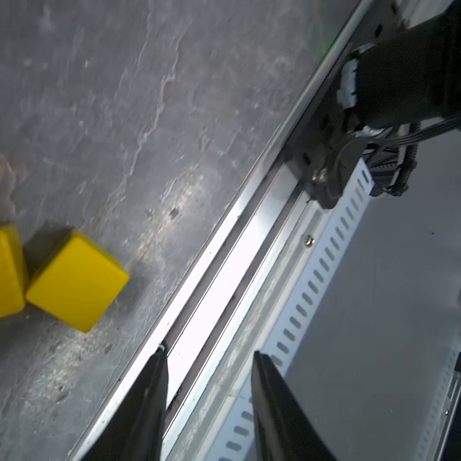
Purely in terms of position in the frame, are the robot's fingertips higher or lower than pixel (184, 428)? The robot's fingertips are higher in the frame.
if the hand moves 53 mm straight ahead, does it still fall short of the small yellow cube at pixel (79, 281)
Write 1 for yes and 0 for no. 0
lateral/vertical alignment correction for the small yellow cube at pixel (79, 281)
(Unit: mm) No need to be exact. Shift it 52 mm to the left and 21 mm up.
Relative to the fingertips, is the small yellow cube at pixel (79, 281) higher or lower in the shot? In the shot, the small yellow cube at pixel (79, 281) appears higher than the fingertips.
